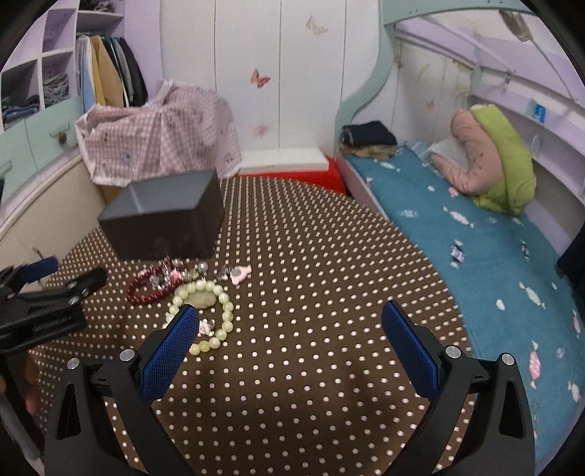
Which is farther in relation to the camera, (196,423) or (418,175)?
(418,175)

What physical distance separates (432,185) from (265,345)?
1230mm

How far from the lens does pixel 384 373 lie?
14.7 centimetres

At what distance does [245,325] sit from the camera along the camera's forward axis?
7.29 inches

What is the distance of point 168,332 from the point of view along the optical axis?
82 mm

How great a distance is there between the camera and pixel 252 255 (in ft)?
0.819

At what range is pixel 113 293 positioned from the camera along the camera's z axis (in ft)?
0.669

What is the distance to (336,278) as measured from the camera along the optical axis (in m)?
0.223

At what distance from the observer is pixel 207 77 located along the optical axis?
3.531 feet

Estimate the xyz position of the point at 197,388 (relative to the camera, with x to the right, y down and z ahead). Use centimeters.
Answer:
(-7.1, 11.2, 14.0)

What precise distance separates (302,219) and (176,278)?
17.3 cm

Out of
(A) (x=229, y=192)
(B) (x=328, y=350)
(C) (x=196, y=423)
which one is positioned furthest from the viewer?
(A) (x=229, y=192)

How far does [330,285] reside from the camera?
0.216 meters

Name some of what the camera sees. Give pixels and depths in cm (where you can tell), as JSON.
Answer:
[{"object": "blue cover", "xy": [475, 238], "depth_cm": 69.9}, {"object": "red bracelet", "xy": [144, 289]}]

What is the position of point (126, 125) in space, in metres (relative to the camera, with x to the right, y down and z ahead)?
(-0.597, -0.439, 0.590)

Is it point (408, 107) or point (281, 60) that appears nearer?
point (281, 60)

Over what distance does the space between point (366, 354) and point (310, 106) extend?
1.496 metres

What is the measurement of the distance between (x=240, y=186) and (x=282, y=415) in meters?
0.337
